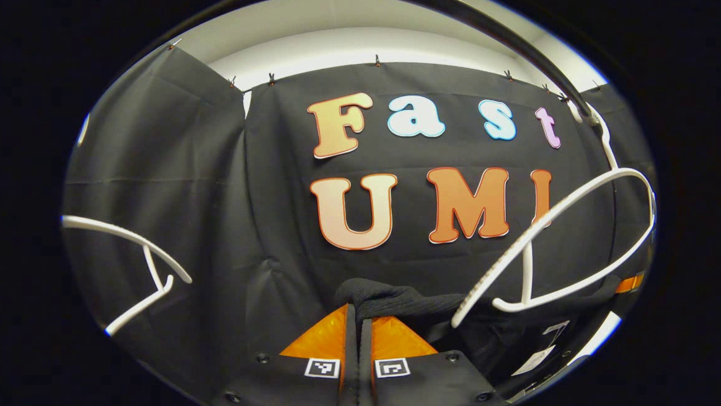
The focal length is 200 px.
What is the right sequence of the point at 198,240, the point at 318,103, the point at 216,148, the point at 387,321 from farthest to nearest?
the point at 318,103 → the point at 216,148 → the point at 198,240 → the point at 387,321

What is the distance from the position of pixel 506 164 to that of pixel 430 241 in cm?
48.1

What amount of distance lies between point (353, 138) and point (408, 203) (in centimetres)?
35.2

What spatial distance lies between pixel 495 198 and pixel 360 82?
0.816m

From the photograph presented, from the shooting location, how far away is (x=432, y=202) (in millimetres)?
692

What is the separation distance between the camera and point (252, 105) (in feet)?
2.650

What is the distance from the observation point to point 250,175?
0.729 m

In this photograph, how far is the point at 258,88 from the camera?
0.853 meters

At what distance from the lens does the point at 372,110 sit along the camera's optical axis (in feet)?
2.410

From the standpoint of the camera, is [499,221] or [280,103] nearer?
[499,221]

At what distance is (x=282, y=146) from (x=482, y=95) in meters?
0.947

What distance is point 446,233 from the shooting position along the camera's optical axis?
685 millimetres

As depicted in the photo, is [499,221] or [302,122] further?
[302,122]

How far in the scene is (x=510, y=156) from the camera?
2.061ft

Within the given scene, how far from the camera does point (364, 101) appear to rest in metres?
0.747

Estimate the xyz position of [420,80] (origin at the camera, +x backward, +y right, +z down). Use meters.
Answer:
(-0.729, 0.279, -0.654)

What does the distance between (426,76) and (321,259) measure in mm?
1063

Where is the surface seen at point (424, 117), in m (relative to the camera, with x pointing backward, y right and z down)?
(-0.703, 0.256, -0.396)

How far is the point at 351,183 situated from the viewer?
737 millimetres

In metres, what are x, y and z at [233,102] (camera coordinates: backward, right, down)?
(-0.724, -0.632, -0.586)

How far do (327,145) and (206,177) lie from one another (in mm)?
482

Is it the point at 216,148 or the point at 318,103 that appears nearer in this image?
the point at 216,148

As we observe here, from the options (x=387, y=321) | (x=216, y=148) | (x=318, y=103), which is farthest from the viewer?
(x=318, y=103)
